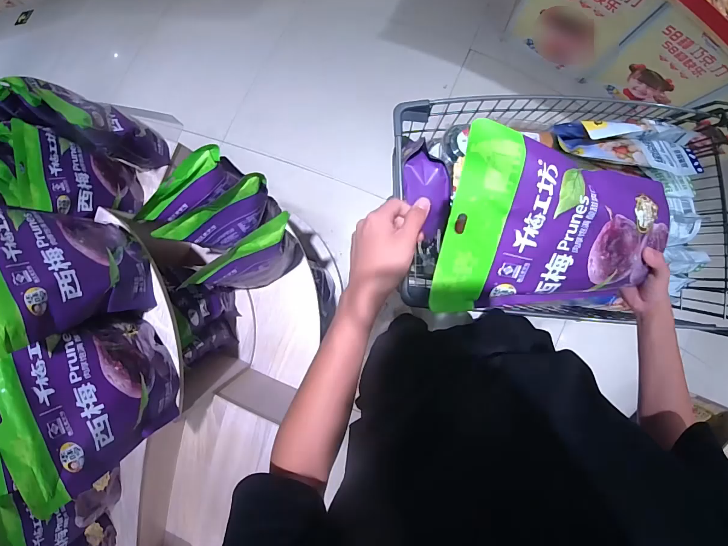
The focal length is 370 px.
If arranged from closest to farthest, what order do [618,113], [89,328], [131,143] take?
[89,328] < [131,143] < [618,113]

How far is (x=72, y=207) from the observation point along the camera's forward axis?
41.1 centimetres

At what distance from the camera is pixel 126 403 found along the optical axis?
33.5 cm

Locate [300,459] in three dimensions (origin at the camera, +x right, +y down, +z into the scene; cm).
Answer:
(-6.9, 19.7, 35.5)

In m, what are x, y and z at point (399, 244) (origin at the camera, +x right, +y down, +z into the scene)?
(0.037, -0.030, 0.388)

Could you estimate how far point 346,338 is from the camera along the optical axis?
38.2 cm

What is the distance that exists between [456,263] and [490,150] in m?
0.121

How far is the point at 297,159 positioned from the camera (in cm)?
130.3

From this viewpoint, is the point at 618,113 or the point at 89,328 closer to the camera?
the point at 89,328

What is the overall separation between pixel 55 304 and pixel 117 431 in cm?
15.0

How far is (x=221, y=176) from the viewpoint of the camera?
1.950 ft

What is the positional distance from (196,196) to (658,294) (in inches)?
28.04

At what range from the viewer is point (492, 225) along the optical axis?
335 millimetres

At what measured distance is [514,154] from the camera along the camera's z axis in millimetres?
292

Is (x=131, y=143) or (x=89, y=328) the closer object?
(x=89, y=328)

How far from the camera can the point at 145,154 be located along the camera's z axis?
532 mm

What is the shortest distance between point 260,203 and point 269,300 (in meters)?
0.260

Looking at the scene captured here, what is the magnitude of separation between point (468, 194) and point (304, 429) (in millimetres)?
289

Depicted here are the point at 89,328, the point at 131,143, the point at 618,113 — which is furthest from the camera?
the point at 618,113

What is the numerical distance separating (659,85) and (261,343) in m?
1.630

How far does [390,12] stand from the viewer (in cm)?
125.9

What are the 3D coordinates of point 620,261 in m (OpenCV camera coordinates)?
(0.291, -0.018, 0.349)
